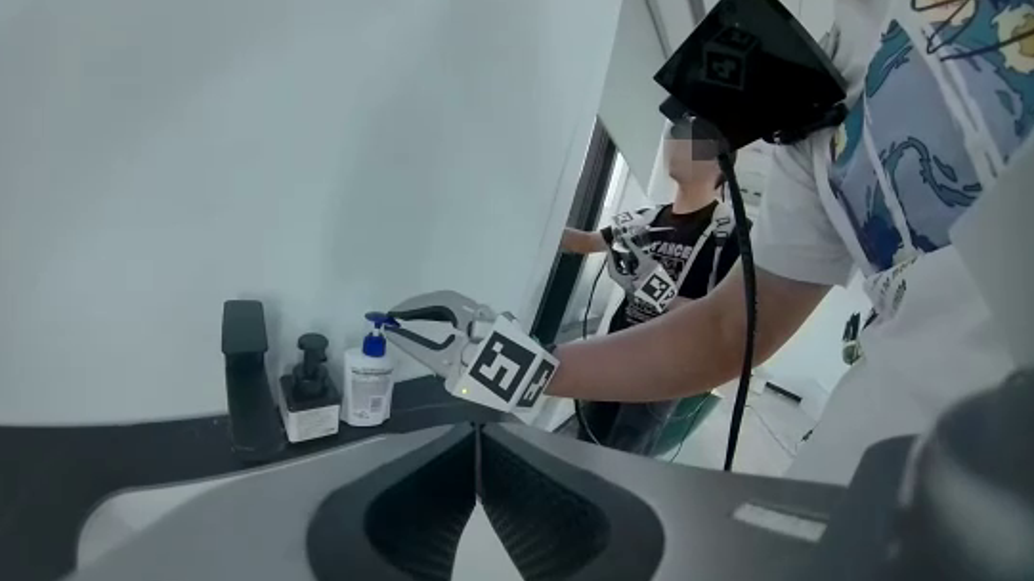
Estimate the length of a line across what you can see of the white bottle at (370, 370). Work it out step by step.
Real span: about 6.2 cm
Opposite edges: (344, 369), (392, 371)
Span in pixels = sqrt((392 - 344)^2 + (371 - 369)^2) = 48 px
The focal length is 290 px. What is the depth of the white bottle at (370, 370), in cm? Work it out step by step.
Depth = focal length * real span / span in pixels = 290 * 6.2 / 48 = 37.5 cm
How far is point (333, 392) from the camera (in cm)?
33.6
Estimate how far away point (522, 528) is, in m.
0.079
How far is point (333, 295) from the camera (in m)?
0.372
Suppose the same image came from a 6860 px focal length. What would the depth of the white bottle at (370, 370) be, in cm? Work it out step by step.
Depth = focal length * real span / span in pixels = 6860 * 6.2 / 48 = 886.1 cm
